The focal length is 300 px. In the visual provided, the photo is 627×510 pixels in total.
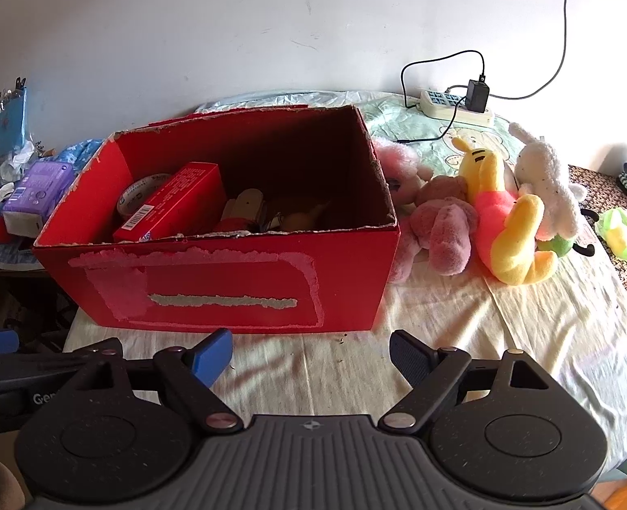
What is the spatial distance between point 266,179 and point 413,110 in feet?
1.328

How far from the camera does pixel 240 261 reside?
180mm

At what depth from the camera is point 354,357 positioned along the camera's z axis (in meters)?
0.244

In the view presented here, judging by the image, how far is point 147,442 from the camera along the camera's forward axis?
1.72 inches

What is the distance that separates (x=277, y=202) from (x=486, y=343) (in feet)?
0.922

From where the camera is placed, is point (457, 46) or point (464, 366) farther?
point (457, 46)

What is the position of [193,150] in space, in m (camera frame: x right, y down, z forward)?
(-0.135, -0.118, 0.308)

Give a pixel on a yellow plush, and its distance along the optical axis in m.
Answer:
(510,222), 0.226 m

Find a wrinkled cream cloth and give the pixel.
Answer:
[455,340]

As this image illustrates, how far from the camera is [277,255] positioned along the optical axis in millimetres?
177

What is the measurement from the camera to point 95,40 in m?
0.440

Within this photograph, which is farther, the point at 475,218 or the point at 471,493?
the point at 475,218

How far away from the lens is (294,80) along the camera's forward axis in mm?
591

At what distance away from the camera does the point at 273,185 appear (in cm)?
35.3

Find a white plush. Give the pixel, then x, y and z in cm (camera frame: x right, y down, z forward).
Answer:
(549, 185), at (25.5, -7.6, 25.0)

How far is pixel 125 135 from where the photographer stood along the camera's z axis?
279 mm

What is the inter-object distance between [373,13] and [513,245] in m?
0.545

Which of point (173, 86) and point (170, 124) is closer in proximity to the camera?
point (170, 124)

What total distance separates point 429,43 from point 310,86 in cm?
29.1

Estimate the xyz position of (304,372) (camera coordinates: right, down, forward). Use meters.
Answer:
(-0.007, 0.097, 0.237)

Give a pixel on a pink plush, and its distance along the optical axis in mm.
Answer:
(445, 234), 236 mm

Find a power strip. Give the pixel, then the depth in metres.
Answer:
(449,104), 0.529 metres
